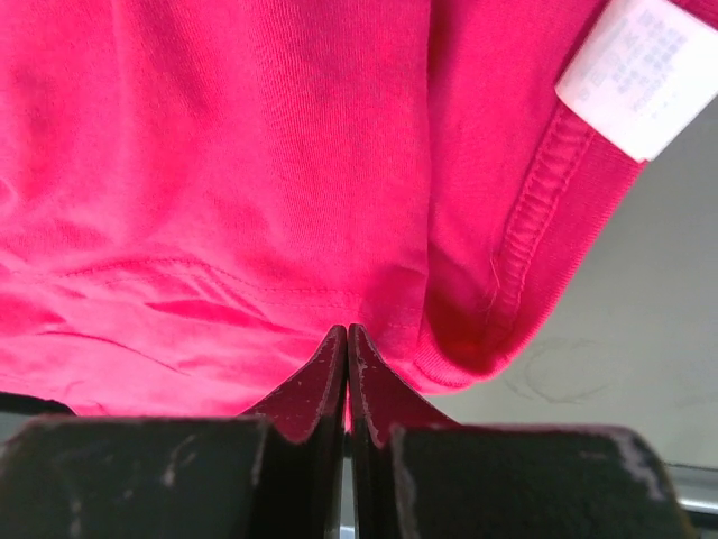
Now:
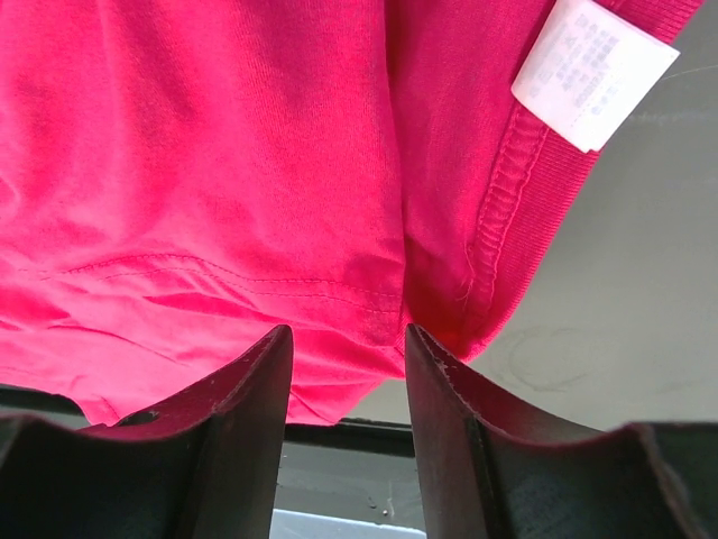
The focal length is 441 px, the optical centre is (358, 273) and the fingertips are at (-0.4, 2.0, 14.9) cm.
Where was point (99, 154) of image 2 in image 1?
[103, 152]
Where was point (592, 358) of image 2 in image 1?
[613, 371]
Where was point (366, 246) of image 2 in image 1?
[388, 255]
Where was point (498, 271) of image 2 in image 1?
[526, 283]
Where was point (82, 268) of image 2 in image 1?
[80, 272]
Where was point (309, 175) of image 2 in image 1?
[331, 180]
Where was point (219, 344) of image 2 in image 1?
[224, 352]
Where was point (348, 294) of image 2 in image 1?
[366, 306]
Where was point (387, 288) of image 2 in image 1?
[408, 300]
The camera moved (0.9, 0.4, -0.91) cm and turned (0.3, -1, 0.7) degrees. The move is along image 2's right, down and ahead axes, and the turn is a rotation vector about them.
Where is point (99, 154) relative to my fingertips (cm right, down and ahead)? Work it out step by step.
Match in image 1: (103, 152)
Lens distortion: small
Without the rotation = (103, 152) rotated by (-0.3, 1, -0.7) degrees = (112, 159)
Disparity in x = 112 - 99 = 13 px
Pixels from centre = 112 - 358 = -246 px
Depth = (focal length * move right - pixels from centre * move ahead) / disparity = (441 * 0.9 - (-246) * (-0.91)) / 13 = (396.9 - 223.86) / 13 = 173.04 / 13 = 13.3 cm
Right of the camera = (x - centre x) * depth / focal length = (99 - 358) * 13.3 / 441 = -7.8 cm
Down from the camera = (y - centre y) * depth / focal length = (154 - 273) * 13.3 / 441 = -3.6 cm
From the fingertips = (right, down, depth) - fingertips = (-7.8, -3.6, 13.3) - (-0.4, 2.0, 14.9) = (-7.4, -5.6, -1.6) cm
Between the fingers? no
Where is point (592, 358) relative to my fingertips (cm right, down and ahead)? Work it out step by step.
Match in image 1: (613, 371)
Lens distortion: small
Without the rotation = (613, 371) rotated by (-0.3, 1, -0.7) degrees = (625, 371)
Disparity in x = 625 - 592 = 33 px
Pixels from centre = 625 - 358 = 267 px
Depth = (focal length * move right - pixels from centre * move ahead) / disparity = (441 * 0.9 - 267 * (-0.91)) / 33 = (396.9 - (-242.97)) / 33 = 639.87 / 33 = 19.4 cm
Right of the camera = (x - centre x) * depth / focal length = (592 - 358) * 19.4 / 441 = 10.3 cm
Down from the camera = (y - centre y) * depth / focal length = (358 - 273) * 19.4 / 441 = 3.7 cm
From the fingertips = (right, down, depth) - fingertips = (10.3, 3.7, 19.4) - (-0.4, 2.0, 14.9) = (10.7, 1.7, 4.5) cm
Between the fingers? no
